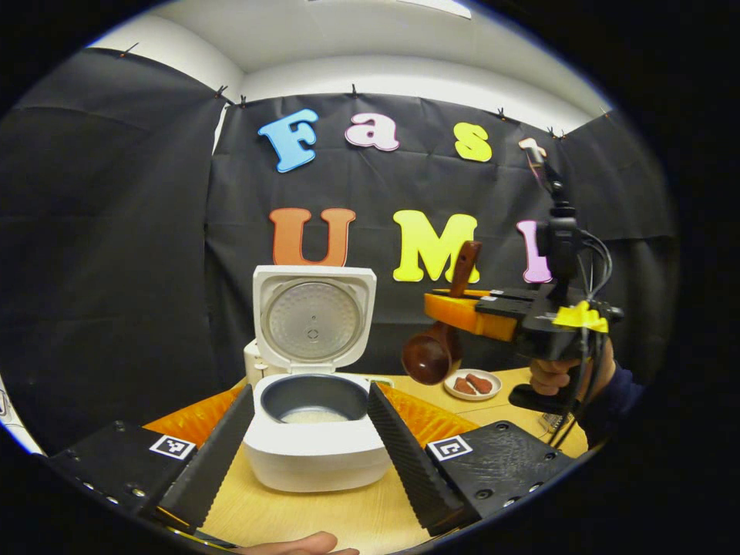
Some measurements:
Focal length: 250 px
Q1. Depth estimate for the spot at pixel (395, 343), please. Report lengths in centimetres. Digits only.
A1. 89.5

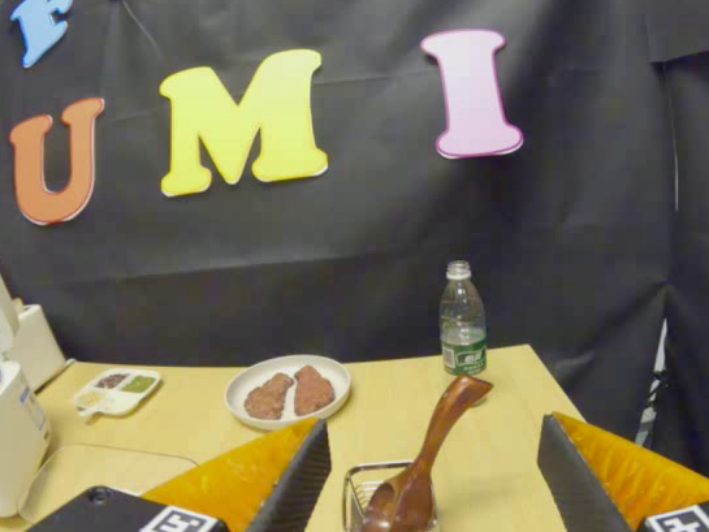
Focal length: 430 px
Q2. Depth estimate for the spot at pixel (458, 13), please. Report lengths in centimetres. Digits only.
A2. 67.3

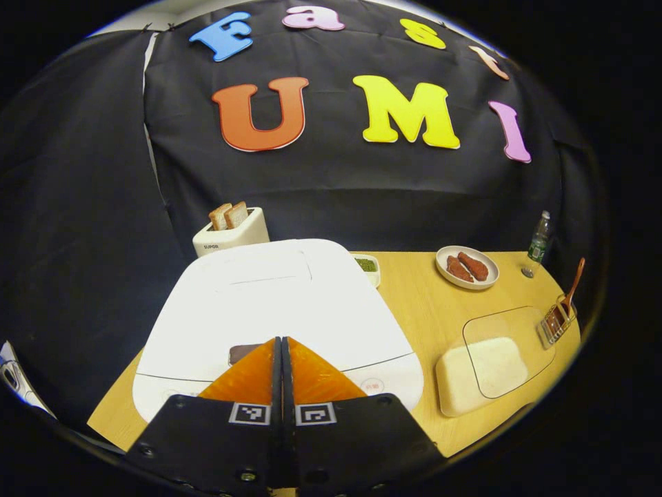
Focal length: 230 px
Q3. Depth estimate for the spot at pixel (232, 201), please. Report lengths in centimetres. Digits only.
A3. 64.8

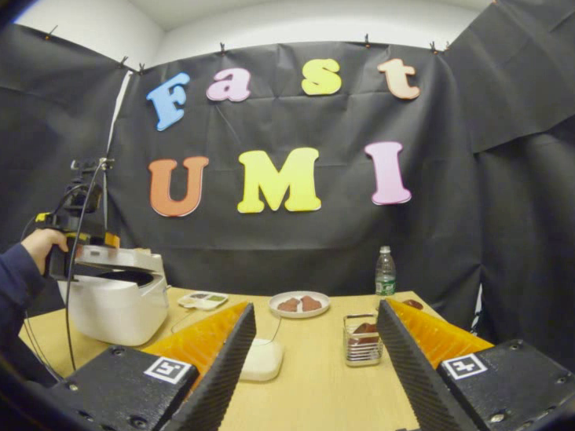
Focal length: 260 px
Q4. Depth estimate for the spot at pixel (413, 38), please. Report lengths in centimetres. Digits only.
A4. 96.9

